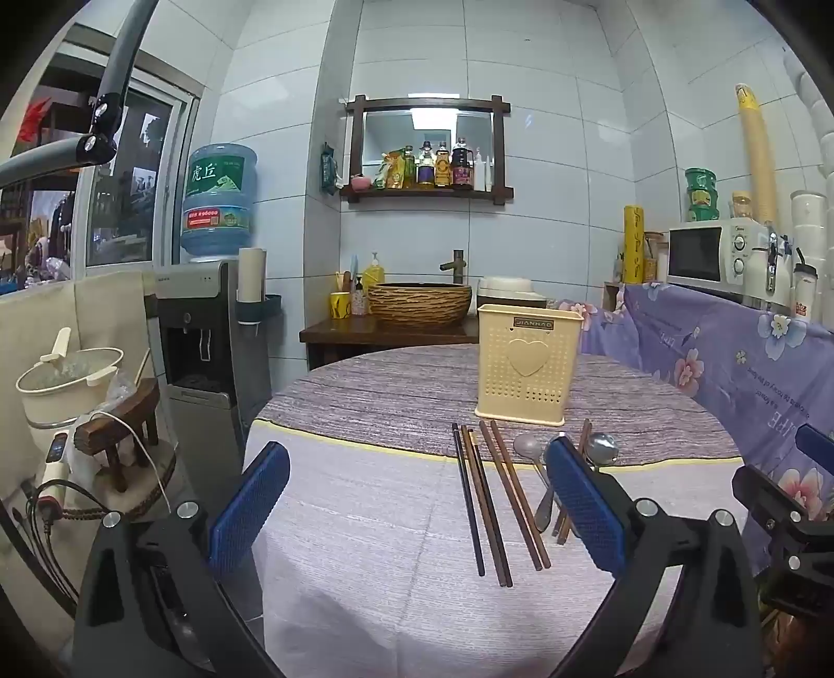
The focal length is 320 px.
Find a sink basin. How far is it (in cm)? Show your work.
Position in the image: (421, 304)
Opposite edges: (418, 326), (420, 283)
Apparent size = √((420 - 418)² + (326 - 283)²) = 43 px
True size ≈ 14.2 cm
Distance = focal length × true size / apparent size = 320 × 14.2 / 43 = 105.7 cm
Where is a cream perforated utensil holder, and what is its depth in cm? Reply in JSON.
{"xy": [528, 347], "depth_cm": 40.2}
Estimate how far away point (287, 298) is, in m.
1.079
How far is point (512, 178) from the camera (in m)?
1.284
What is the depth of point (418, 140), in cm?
127.9
